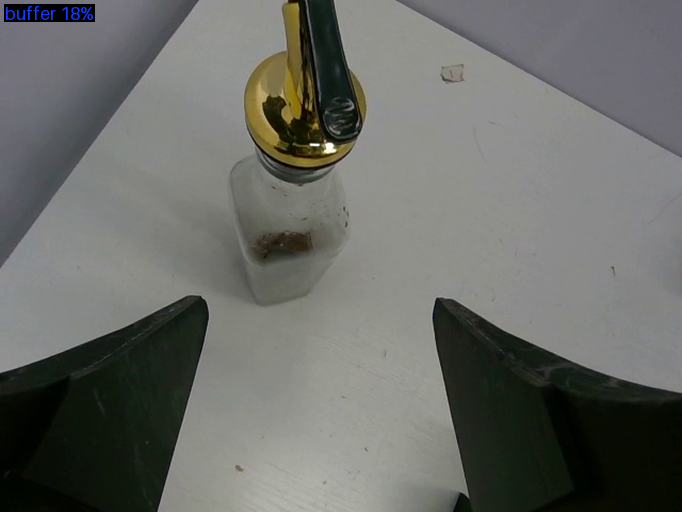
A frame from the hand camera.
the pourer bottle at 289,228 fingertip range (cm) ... 4.5
